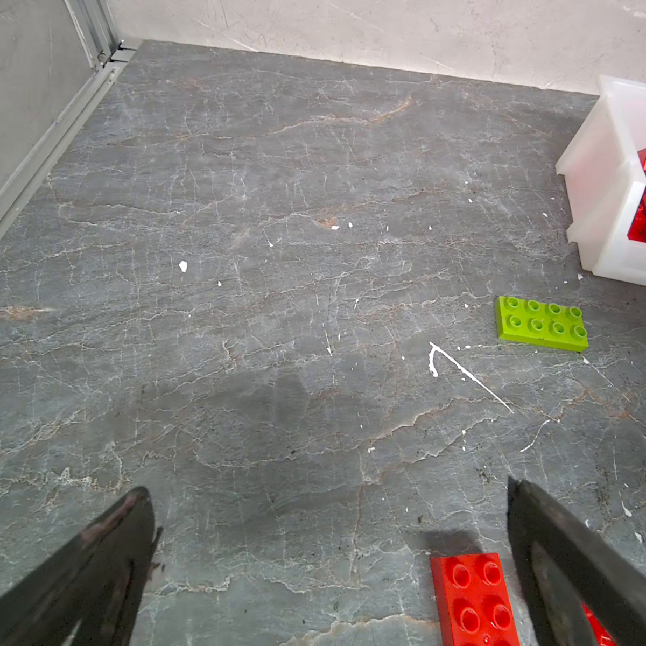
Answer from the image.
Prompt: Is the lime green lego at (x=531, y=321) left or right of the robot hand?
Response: Right, I think.

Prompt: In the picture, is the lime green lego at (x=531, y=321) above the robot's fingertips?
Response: Yes.

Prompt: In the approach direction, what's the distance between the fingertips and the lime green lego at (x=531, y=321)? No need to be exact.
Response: 7 in or so.

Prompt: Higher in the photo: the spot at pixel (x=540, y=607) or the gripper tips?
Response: In the photo, the gripper tips appear higher than the spot at pixel (x=540, y=607).

